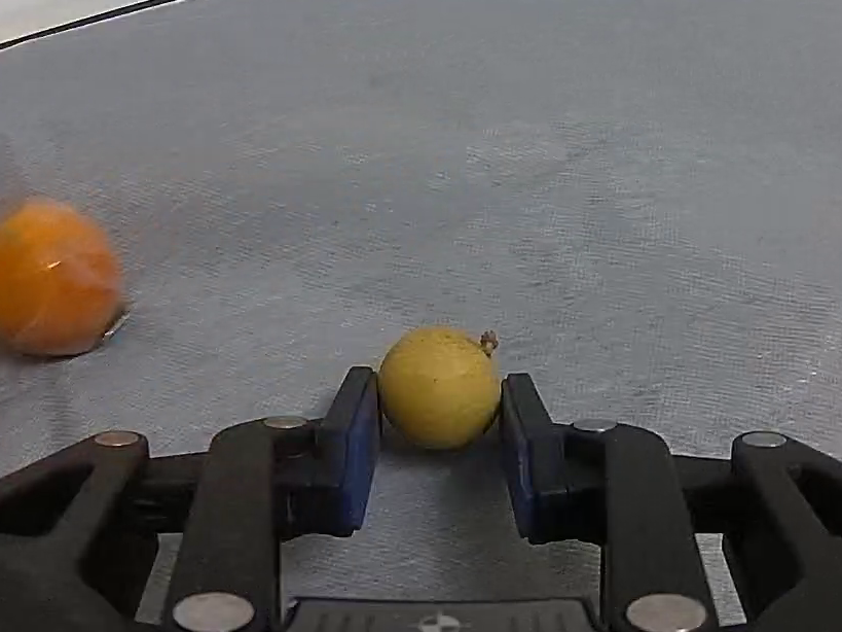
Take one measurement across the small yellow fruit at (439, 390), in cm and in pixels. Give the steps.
Physical span ≈ 2.3 cm
Opposite edges: (439, 325), (439, 451)
Span in the image = 451 - 325 = 126 px
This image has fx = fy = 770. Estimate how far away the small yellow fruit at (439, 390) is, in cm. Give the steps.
Depth = focal length × physical span / span in the image = 770 × 2.3 / 126 = 14.1 cm
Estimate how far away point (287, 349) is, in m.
0.171
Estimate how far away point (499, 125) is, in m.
0.244
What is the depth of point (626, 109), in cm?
25.5
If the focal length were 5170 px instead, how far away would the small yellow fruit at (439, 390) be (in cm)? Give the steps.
Depth = focal length × physical span / span in the image = 5170 × 2.3 / 126 = 94.4 cm
